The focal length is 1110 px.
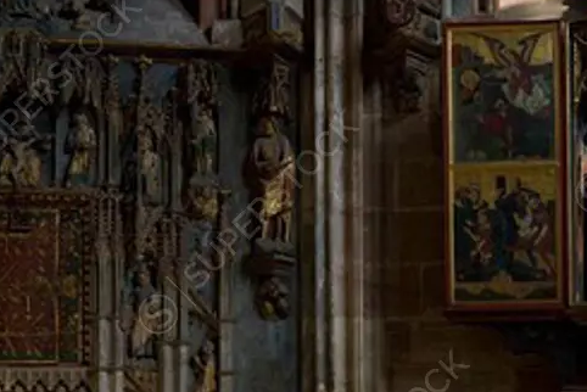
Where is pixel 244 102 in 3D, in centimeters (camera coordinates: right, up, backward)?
(-41, 79, -949)

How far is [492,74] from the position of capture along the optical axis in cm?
818

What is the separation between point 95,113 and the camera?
9.36 m

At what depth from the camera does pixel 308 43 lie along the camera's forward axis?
9.28m

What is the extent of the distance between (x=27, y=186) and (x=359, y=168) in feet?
8.91

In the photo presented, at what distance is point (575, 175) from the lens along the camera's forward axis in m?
8.09

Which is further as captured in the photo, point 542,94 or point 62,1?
point 62,1

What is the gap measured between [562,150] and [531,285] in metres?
1.01

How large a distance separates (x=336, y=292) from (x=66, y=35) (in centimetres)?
308

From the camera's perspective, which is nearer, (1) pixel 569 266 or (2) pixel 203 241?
(1) pixel 569 266

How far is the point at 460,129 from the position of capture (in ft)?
27.0

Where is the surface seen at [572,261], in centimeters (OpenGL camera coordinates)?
(204, -47, -797)

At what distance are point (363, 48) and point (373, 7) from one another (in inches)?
13.5

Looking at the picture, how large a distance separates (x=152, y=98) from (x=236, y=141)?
790 millimetres

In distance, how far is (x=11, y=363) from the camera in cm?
907

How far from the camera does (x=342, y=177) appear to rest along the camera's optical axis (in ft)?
30.0

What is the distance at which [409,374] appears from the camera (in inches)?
360

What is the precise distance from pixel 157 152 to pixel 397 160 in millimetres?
2014

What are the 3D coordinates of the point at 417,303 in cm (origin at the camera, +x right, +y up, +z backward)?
(103, -90, -918)

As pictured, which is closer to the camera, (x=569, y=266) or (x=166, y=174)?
(x=569, y=266)

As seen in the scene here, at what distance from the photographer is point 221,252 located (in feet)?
30.4
